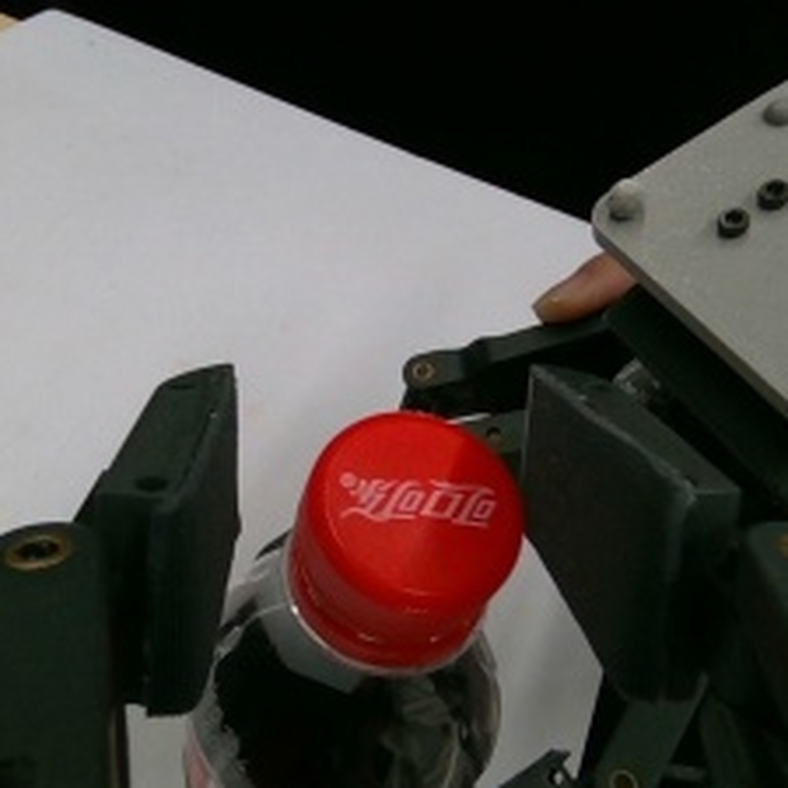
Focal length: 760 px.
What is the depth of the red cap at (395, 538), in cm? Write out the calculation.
Real size ~ 2.6 cm
Edge pixels: (303, 508), (506, 575)
Size in pixels = sqrt((506 - 303)**2 + (575 - 508)**2) = 214 px
Distance = focal length * real size / size in pixels = 760 * 2.6 / 214 = 9.2 cm
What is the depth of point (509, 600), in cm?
31.9
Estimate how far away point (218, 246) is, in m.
0.421
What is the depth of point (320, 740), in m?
0.128
